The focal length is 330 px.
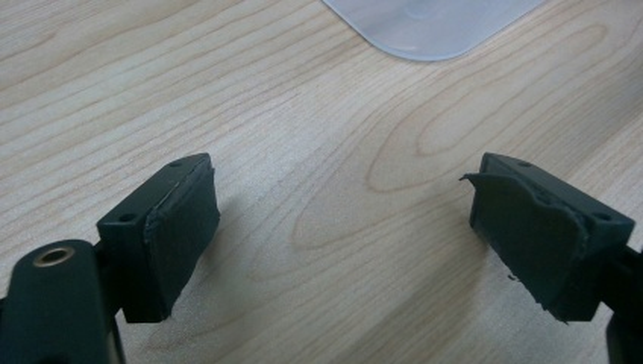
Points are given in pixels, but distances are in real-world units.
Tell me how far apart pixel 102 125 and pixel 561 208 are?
137mm

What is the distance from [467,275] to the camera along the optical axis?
0.10 m

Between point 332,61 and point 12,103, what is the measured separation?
0.12 m

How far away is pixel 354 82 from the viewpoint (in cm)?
12.5

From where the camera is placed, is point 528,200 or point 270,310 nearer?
point 528,200

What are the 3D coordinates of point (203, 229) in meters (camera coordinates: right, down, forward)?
(-0.030, 0.012, 0.083)

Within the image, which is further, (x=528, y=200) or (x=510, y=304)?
(x=510, y=304)

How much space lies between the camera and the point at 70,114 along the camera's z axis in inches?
4.63

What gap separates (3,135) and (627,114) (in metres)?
0.22

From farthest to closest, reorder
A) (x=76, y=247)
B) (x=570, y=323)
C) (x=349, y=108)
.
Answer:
1. (x=349, y=108)
2. (x=570, y=323)
3. (x=76, y=247)

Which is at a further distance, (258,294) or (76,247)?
(258,294)

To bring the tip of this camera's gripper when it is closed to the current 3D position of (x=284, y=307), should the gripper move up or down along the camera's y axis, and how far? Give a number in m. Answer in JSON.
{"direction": "down", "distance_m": 0.033}

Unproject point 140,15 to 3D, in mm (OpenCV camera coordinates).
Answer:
(-76, -70, 138)

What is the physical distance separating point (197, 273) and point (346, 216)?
48mm

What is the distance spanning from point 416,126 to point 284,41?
0.06 metres

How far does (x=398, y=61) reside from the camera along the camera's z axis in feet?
0.42

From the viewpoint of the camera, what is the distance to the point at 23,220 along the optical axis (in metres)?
0.10

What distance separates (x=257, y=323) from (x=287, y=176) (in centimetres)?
4.5

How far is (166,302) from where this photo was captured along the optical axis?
6.5 centimetres

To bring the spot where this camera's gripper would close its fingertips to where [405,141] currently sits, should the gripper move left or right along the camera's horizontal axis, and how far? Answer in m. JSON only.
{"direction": "right", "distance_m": 0.019}

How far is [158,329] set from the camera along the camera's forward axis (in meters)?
0.09

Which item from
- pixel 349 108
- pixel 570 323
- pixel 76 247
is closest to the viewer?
pixel 76 247

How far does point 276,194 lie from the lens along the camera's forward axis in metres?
0.11

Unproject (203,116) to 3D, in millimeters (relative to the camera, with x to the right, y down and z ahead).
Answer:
(-42, -24, 118)

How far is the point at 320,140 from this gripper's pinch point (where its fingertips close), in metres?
0.02

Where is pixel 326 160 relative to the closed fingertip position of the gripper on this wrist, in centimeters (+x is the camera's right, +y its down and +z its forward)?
(-0.8, -0.9, 0.0)

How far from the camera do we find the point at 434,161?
0.11 metres
